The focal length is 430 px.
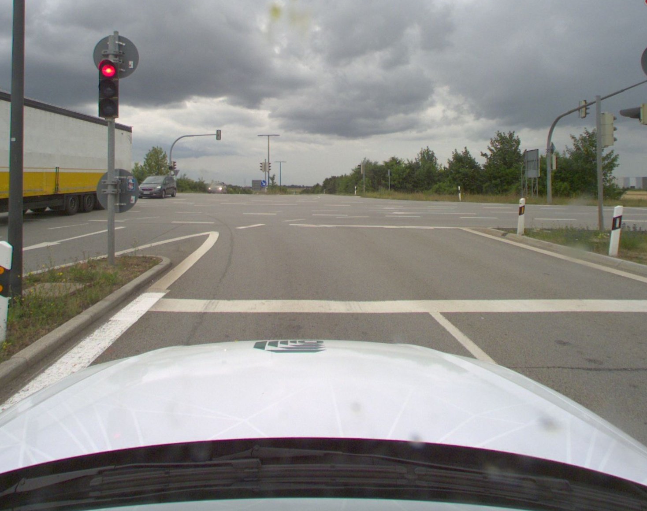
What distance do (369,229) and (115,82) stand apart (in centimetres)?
852

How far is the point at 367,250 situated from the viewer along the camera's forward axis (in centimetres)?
951

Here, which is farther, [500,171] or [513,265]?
[500,171]

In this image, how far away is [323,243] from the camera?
33.9 feet

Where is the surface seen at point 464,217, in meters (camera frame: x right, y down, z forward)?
(5.49, -1.55, 17.55)

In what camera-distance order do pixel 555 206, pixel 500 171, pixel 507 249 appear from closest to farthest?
pixel 507 249 < pixel 555 206 < pixel 500 171

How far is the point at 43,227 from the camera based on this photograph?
12.4 meters

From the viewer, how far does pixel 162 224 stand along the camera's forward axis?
44.1 feet

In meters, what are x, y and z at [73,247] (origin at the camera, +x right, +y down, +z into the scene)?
(-5.54, -0.15, 9.07)

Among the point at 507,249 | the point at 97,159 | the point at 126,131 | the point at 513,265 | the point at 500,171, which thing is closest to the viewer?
the point at 513,265

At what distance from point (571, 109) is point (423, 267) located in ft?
81.3

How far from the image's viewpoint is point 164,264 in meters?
7.07

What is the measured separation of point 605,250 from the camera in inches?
351

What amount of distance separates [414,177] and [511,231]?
35.0 m

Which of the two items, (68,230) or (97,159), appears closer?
(68,230)

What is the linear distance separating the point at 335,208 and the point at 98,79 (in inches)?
635

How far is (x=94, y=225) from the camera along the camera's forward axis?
511 inches

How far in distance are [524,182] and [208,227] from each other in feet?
114

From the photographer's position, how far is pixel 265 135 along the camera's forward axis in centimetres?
4723

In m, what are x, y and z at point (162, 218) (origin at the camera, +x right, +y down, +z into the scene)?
(-5.94, -1.32, 15.21)

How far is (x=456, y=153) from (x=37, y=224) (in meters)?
40.8

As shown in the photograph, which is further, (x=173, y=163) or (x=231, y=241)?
(x=173, y=163)

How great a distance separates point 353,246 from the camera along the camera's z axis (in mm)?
10081
